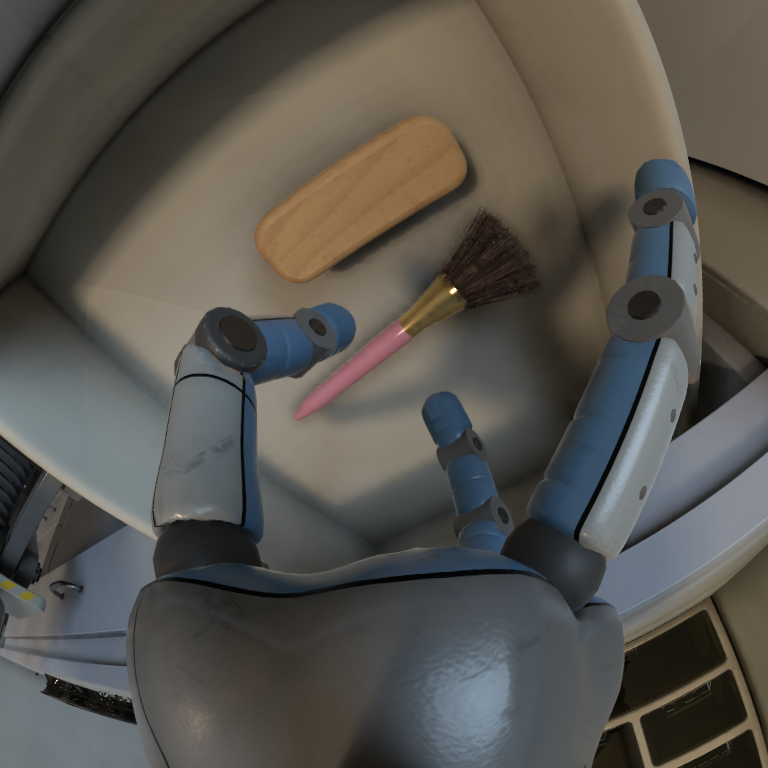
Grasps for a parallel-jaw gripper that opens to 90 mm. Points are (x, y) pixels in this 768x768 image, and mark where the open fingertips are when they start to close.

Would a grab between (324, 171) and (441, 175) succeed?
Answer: No

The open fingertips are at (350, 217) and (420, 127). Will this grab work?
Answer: No

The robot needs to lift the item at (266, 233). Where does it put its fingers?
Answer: [[318, 141], [389, 237]]

